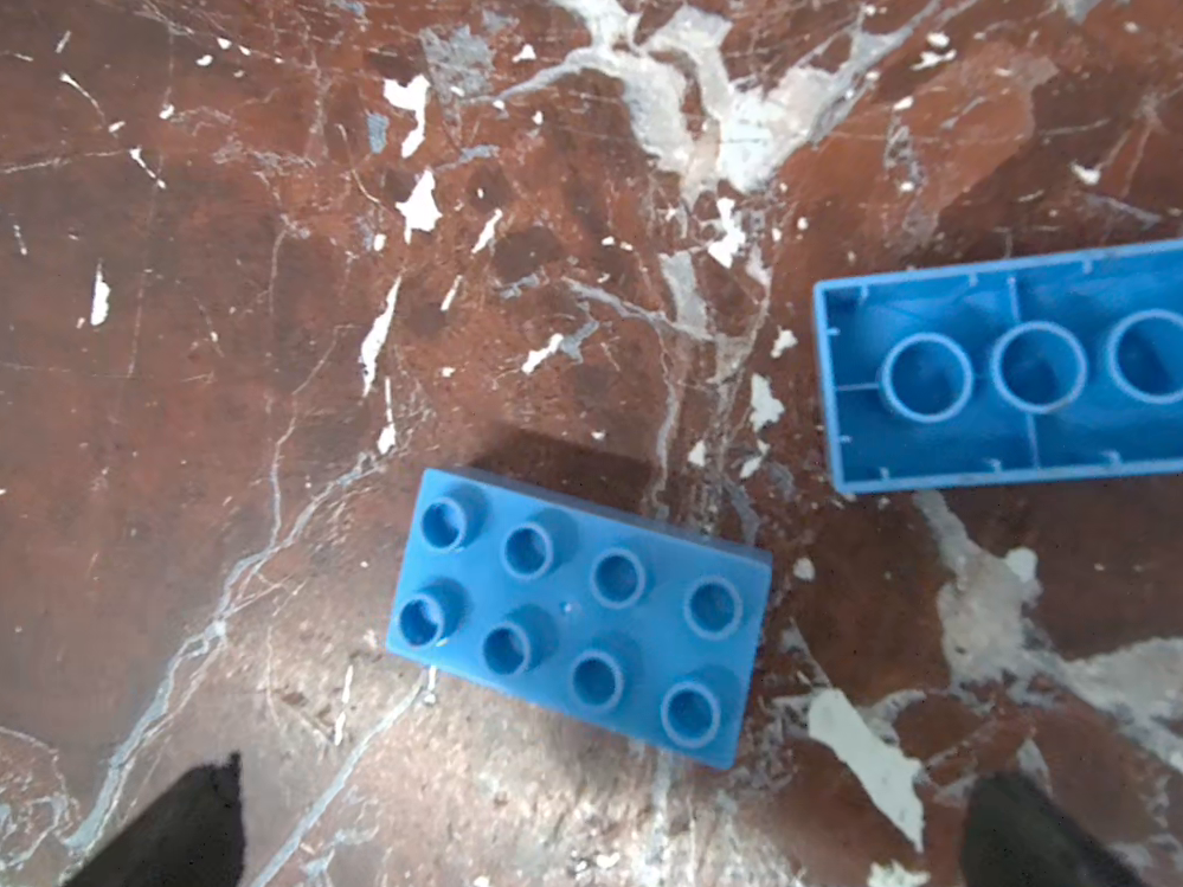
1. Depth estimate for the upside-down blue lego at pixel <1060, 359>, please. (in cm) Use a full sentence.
The upside-down blue lego at pixel <1060, 359> sits 12.3 centimeters from the camera.
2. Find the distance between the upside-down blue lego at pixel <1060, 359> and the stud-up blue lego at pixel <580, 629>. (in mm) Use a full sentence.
The Euclidean distance from the upside-down blue lego at pixel <1060, 359> to the stud-up blue lego at pixel <580, 629> measures 86 millimeters.
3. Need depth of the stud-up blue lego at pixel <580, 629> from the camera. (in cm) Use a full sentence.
In camera coordinates, the stud-up blue lego at pixel <580, 629> has a depth of 13.6 centimeters.
